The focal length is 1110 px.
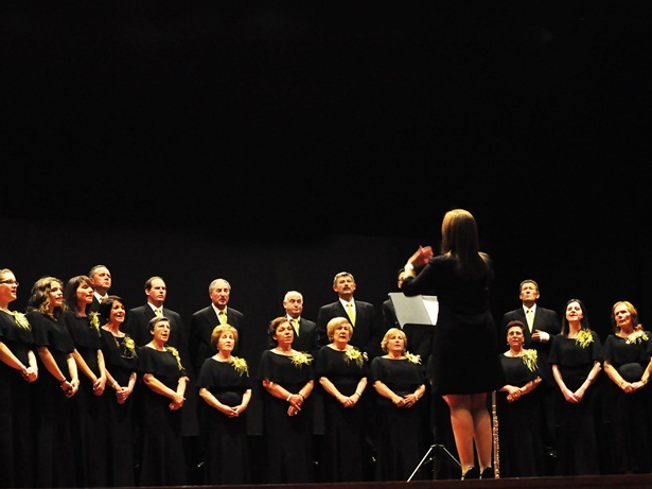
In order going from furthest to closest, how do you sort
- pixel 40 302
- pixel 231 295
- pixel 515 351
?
pixel 231 295, pixel 515 351, pixel 40 302

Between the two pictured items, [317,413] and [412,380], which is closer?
[412,380]

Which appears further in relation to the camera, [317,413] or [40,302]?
[317,413]

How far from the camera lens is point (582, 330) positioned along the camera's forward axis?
776 cm

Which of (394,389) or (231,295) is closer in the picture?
(394,389)

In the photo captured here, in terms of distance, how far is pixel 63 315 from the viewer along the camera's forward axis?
21.1 feet

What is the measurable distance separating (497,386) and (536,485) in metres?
0.69

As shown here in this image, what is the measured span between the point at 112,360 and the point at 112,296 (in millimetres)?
444

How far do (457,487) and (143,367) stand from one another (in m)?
3.31

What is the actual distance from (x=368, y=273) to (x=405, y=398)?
2.50 m

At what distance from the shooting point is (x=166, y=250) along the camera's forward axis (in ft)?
29.7

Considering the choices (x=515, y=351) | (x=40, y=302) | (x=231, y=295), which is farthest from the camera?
(x=231, y=295)

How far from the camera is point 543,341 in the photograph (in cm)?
790

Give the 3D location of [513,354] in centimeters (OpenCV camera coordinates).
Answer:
(129, 76, 763)

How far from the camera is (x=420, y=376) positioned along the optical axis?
736 cm

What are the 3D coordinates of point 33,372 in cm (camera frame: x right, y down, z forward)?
(-160, 70, 607)

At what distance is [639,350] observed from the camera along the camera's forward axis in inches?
297

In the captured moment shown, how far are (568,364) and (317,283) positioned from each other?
8.37ft

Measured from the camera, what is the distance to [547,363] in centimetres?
779

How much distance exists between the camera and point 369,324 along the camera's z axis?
316 inches

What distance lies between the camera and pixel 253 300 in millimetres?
9273

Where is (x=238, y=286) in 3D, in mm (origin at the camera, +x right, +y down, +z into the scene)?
(-735, 354, 9248)

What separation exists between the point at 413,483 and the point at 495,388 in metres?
0.87
